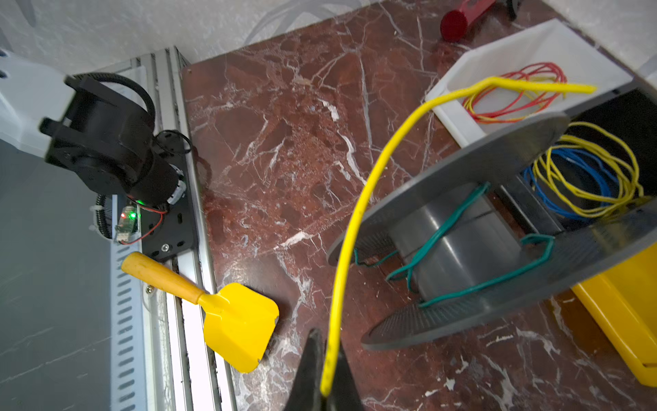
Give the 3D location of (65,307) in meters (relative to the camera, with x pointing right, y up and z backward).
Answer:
(-0.326, -0.121, -0.296)

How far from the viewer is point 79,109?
0.208 meters

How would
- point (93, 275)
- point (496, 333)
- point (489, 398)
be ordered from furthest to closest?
point (93, 275)
point (496, 333)
point (489, 398)

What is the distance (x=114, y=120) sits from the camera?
22.6 centimetres

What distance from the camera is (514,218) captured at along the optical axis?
29.3 cm

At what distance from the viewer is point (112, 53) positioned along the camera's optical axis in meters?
0.455

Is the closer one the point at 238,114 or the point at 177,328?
the point at 177,328

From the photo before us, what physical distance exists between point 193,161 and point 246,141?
0.088 m

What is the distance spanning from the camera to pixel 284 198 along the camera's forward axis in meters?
0.333

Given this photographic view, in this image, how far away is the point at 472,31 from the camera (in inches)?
17.02

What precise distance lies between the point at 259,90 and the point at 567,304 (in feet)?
1.685

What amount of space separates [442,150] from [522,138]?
228mm

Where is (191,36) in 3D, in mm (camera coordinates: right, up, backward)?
(-264, 330, -477)

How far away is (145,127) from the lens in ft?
0.821

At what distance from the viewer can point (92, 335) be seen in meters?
0.281

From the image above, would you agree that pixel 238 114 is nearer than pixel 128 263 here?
No

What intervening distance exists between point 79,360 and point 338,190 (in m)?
0.370

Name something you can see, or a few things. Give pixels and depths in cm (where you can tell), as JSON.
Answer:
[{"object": "grey spool", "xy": [469, 241], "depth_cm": 15.8}, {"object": "yellow wire", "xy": [358, 213]}, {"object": "green wire", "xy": [441, 231]}]
